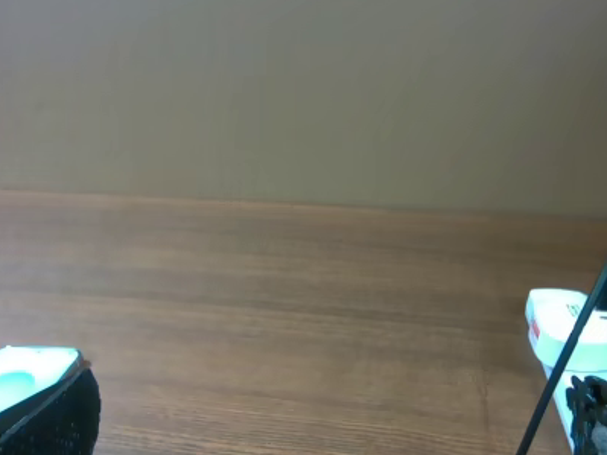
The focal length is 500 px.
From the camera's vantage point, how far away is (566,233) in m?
0.555

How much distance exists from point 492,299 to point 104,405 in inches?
12.91

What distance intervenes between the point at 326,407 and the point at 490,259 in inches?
10.38

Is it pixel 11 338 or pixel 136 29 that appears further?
pixel 136 29

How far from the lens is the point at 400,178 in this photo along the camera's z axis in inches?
24.26

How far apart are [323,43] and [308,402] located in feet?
1.304

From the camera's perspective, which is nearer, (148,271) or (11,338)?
(11,338)

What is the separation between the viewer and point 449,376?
358 mm

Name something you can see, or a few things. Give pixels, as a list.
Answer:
- socket (584, 326)
- cable (554, 375)

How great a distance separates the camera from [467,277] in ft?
1.570

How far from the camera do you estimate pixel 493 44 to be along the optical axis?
0.530 meters

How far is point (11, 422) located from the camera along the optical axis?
2.95 inches

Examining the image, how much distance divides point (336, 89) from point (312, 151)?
0.084 metres

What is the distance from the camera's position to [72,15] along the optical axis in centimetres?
59.6

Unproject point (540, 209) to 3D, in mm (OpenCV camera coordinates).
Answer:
(301, -23, 603)

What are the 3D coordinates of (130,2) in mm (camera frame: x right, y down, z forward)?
(-199, -260, 578)

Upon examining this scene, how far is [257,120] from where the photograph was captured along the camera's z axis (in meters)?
0.615
